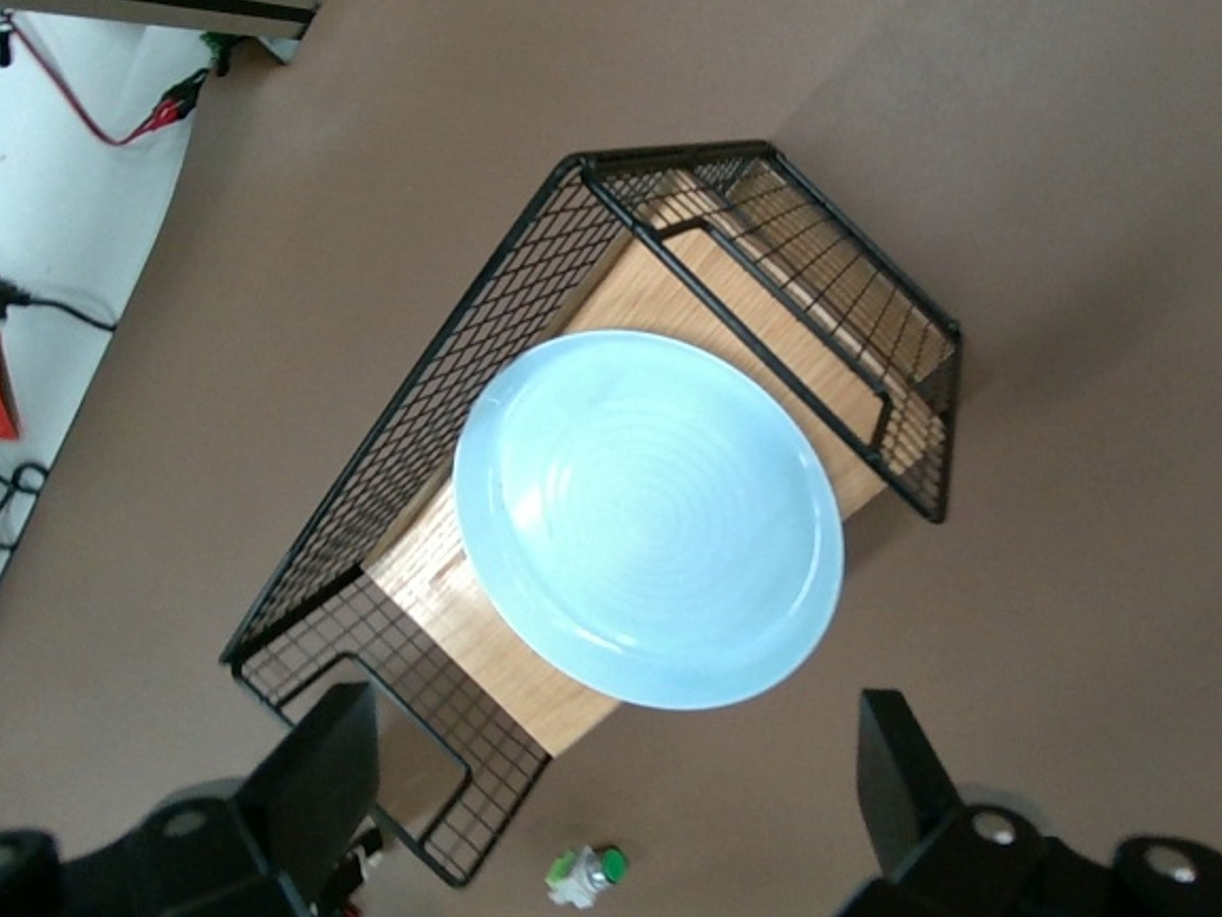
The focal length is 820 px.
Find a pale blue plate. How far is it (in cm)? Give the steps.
Location: (648, 514)
Edges: (501, 372), (797, 668)
Span in pixels = sqrt((797 - 501)^2 + (668 - 372)^2) = 419 px
True span ≈ 16.5 cm
Distance = focal length * true span / span in pixels = 820 * 16.5 / 419 = 32.3 cm
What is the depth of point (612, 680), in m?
0.348
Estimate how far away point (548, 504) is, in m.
0.345
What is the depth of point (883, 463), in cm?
26.2
